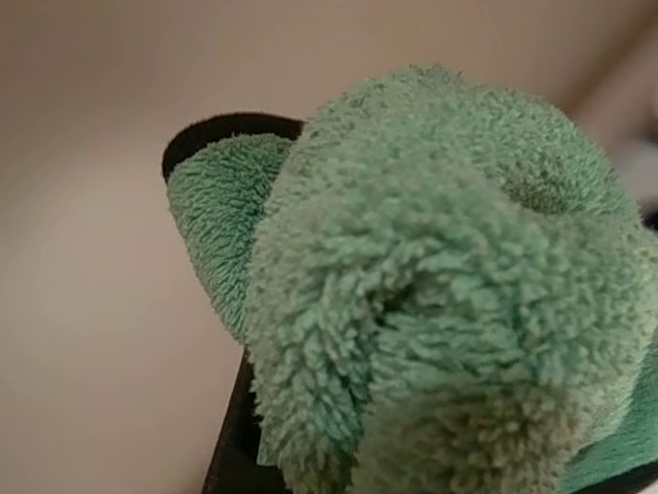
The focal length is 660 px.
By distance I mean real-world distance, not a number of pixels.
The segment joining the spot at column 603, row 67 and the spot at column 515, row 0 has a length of 116 mm.
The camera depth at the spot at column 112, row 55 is 209 mm.
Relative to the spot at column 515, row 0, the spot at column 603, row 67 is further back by 84 mm.
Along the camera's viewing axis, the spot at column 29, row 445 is 240 mm out.
